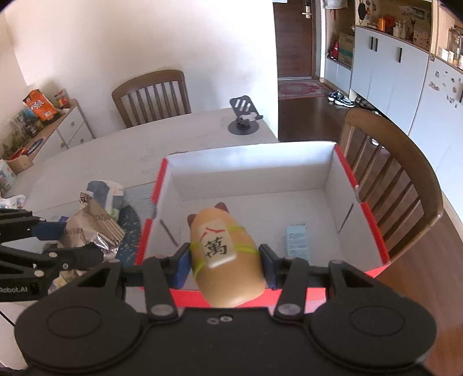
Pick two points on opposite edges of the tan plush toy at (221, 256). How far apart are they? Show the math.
True size ~ 3.8 cm
Edges: (193, 268), (254, 243)
Apparent size = sqrt((254 - 193)**2 + (268 - 243)**2) = 66 px
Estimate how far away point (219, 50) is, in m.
1.02
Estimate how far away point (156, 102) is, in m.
1.19
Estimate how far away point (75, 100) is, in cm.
104.0
